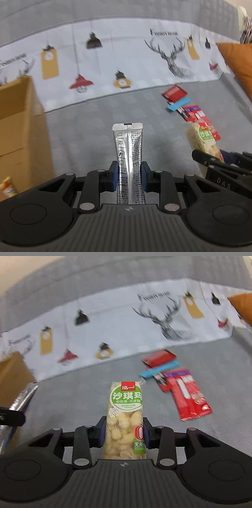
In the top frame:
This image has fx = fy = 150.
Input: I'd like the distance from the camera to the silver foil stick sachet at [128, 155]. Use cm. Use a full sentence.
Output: The distance between the lens and the silver foil stick sachet at [128, 155] is 15.4 centimetres.
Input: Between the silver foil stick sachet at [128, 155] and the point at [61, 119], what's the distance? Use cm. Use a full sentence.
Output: In the real scene, the silver foil stick sachet at [128, 155] and the point at [61, 119] are separated by 28.8 centimetres, point to point.
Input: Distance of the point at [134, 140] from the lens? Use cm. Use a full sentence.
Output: The distance between the lens and the point at [134, 140] is 16.4 centimetres.
